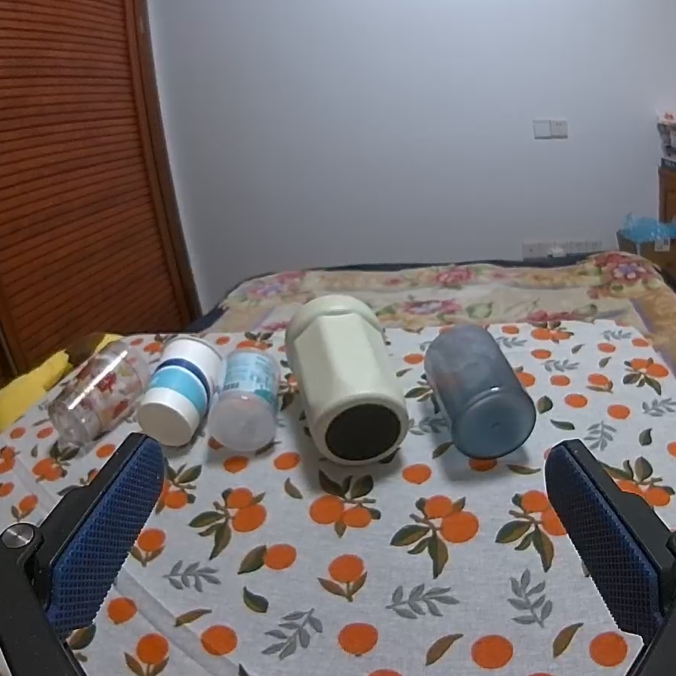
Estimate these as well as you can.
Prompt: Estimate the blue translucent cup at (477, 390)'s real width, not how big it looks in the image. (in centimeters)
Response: about 6.1cm

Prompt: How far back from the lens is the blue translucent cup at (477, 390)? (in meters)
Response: about 0.307m

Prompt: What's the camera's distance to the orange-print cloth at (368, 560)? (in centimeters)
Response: about 24.8cm

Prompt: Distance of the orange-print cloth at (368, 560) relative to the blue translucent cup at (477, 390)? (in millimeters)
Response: about 134mm

